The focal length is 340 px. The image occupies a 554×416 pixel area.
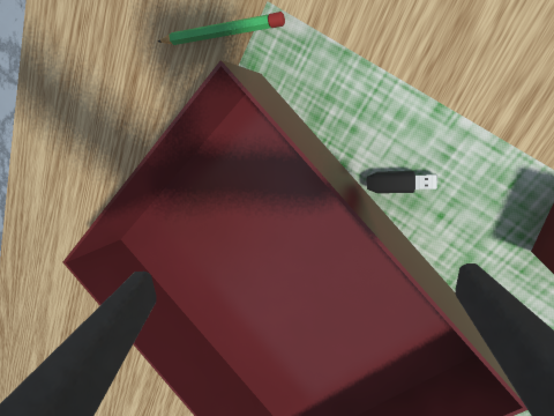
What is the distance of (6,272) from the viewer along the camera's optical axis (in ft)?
1.175

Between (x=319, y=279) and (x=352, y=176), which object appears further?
(x=319, y=279)

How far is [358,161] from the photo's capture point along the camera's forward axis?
0.213 m

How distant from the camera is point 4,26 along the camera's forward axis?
4.378 feet

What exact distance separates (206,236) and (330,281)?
0.325 ft

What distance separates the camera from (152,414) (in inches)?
13.24

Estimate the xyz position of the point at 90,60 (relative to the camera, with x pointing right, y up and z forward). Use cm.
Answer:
(-14.0, 11.1, 26.3)

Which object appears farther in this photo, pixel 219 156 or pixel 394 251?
pixel 219 156

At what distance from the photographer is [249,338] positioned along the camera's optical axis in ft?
0.886

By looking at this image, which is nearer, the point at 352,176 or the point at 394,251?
the point at 394,251

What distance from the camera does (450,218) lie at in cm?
20.2

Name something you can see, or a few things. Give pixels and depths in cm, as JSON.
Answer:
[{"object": "plug", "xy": [399, 182], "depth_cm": 19.5}, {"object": "pencil", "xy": [225, 29], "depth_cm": 21.4}, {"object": "bin", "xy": [281, 274], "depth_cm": 24.7}]

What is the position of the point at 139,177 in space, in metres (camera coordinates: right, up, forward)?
(-0.084, 0.019, 0.213)

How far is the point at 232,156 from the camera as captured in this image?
0.238 m

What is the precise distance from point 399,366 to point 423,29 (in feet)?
0.703

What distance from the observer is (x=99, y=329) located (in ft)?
0.300

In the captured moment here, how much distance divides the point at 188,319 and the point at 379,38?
0.815ft

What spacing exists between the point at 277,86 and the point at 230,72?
0.177 feet
